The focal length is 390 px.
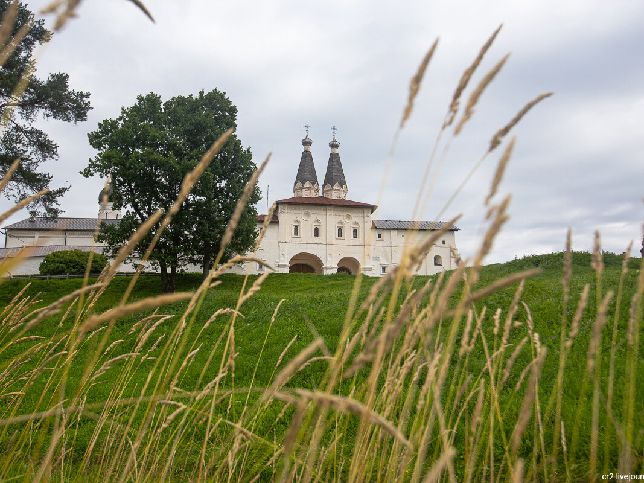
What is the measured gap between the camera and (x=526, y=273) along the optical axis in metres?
0.79

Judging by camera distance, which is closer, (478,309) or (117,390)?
(117,390)

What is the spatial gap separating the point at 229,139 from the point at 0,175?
9303 millimetres

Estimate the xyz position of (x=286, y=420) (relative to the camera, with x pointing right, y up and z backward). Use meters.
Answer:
(-0.39, -1.96, -4.31)

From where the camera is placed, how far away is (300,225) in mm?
36437

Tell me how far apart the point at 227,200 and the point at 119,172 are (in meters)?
4.76

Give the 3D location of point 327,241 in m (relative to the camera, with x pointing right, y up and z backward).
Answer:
(0.48, 0.03, -36.33)

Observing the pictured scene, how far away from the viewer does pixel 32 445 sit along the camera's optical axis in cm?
337

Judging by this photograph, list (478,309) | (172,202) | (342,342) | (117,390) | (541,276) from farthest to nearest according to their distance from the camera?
(172,202), (541,276), (478,309), (117,390), (342,342)

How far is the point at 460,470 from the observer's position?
2.86 metres

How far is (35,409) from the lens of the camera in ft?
4.59

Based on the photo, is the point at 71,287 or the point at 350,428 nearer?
the point at 350,428

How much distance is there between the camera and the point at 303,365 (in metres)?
1.12

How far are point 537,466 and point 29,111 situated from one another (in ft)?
54.3

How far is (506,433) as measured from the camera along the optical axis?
321cm

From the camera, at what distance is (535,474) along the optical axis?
1.47m

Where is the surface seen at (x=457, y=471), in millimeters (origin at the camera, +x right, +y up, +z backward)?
(957, -1634, -2815)

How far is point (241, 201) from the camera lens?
1.23 m

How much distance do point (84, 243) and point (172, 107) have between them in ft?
85.4

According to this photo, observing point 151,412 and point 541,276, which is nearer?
point 151,412

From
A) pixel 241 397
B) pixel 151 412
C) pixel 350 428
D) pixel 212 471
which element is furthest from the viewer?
pixel 241 397

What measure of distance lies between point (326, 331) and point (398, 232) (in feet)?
109

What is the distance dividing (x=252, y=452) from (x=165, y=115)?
61.7 feet
